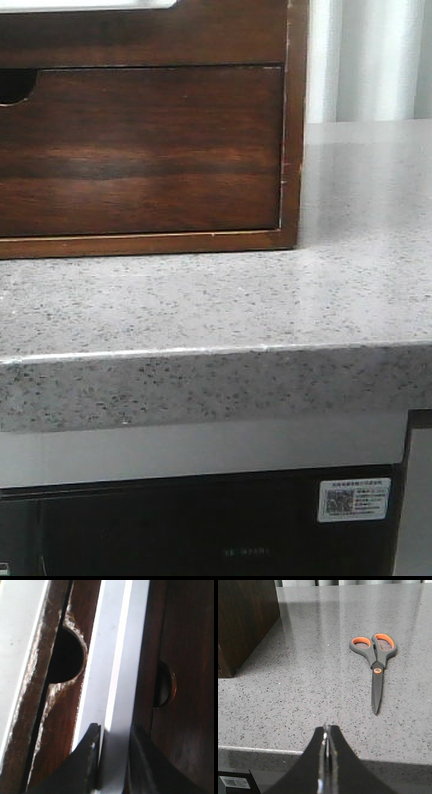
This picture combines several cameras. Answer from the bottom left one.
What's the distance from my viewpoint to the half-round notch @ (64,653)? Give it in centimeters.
roughly 15 centimetres
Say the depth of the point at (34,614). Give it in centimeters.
roughly 15 centimetres
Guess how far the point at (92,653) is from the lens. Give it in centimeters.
roughly 15 centimetres
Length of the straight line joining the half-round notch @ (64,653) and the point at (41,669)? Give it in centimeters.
roughly 2 centimetres
